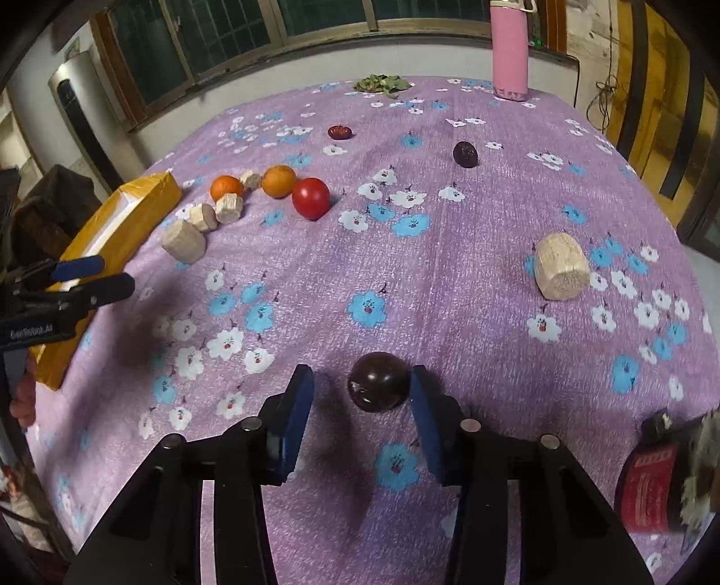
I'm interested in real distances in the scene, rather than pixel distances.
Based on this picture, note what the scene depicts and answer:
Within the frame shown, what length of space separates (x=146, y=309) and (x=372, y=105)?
1.305 feet

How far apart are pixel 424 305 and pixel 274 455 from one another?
104 millimetres

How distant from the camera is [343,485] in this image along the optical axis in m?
0.100

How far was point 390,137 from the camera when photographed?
10.45 inches

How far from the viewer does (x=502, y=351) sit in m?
0.120

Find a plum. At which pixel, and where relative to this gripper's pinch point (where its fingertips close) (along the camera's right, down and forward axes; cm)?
(379,388), offset (0.8, -0.1, -2.2)

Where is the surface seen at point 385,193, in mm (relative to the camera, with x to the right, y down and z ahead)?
(22, -82, 203)

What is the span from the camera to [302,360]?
137 mm

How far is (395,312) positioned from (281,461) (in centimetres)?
9.6

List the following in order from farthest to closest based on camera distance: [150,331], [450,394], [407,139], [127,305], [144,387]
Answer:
[407,139] → [127,305] → [150,331] → [144,387] → [450,394]

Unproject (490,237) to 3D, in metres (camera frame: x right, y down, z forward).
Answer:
(0.086, -0.041, 0.162)

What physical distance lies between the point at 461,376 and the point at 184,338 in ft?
0.553

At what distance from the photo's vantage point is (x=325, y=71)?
925 mm

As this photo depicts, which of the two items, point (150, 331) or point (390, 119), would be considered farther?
point (390, 119)

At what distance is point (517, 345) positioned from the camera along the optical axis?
120mm

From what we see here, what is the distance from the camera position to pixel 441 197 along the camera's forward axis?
19.0cm

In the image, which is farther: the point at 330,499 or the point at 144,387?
the point at 144,387

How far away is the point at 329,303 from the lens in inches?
6.08
